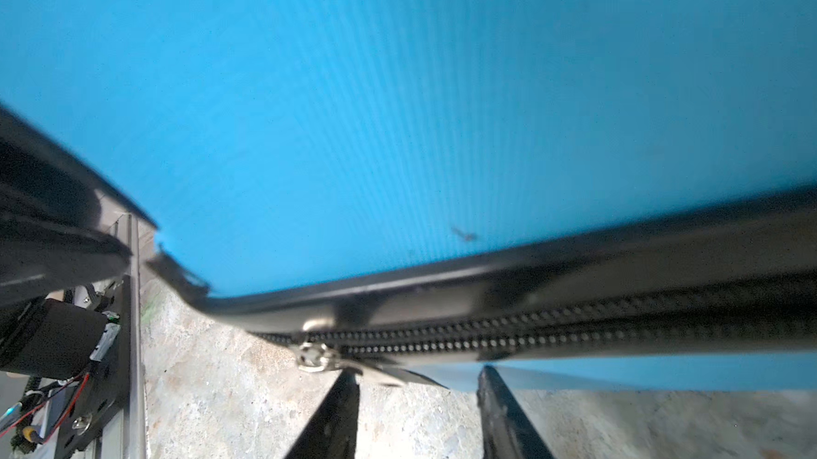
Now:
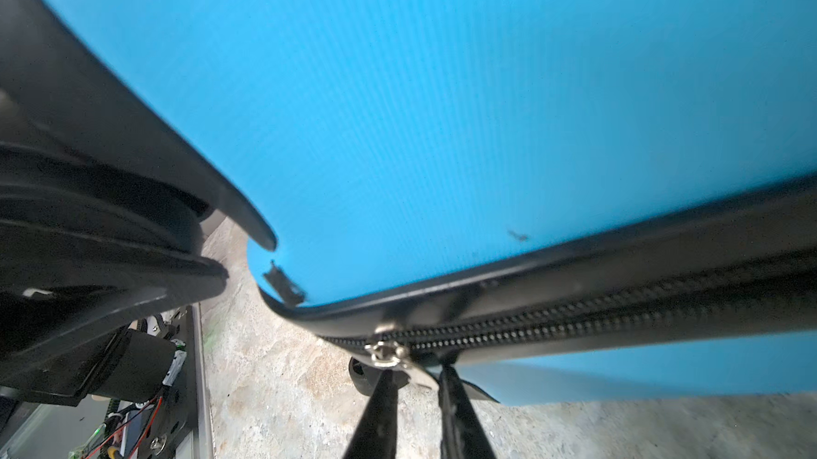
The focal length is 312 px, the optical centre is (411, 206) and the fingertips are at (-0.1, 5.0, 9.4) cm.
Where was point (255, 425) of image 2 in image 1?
[193, 402]
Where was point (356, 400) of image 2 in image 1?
[303, 375]
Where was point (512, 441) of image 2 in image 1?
[460, 416]
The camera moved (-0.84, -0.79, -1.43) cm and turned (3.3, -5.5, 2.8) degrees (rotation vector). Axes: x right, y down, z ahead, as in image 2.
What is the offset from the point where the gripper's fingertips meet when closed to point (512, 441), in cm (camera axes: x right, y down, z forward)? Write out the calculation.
Same point in image 1: (460, 416)
Lens distortion: small
Corrected for the turn = (460, 416) rotated by (-3.3, 5.5, -2.8) degrees = (505, 445)
Shift in x = 505 - 512 = -7 px, too small to triangulate
Depth by eye ≈ 16.1 cm
Right of the camera ≈ 5.3 cm
Down from the camera ≈ 11.3 cm
From the fingertips = (right, down, depth) - fingertips = (5.3, 11.3, 16.1) - (-0.1, 5.0, 9.4) = (5.4, 6.3, 6.7) cm
Between the fingers? no
